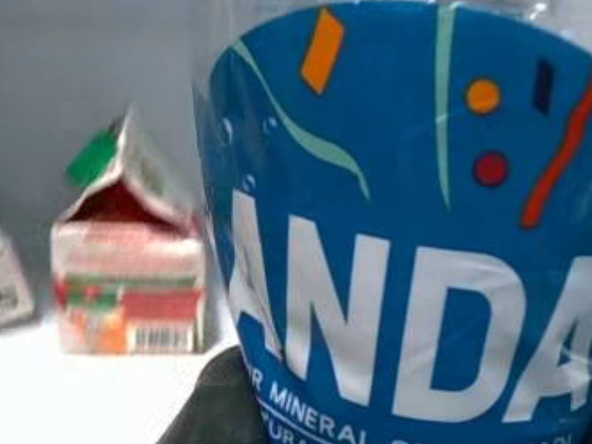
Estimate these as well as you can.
Drag the bottle near (420, 130) horizontally toward the nearest side edge of the frame. Which of its sides is at the front, right or left? Answer in JSON.
=> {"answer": "right"}
From the viewpoint of someone looking out from the camera, is the bottle near (420, 130) on their left or right? Answer in JSON.
=> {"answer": "right"}
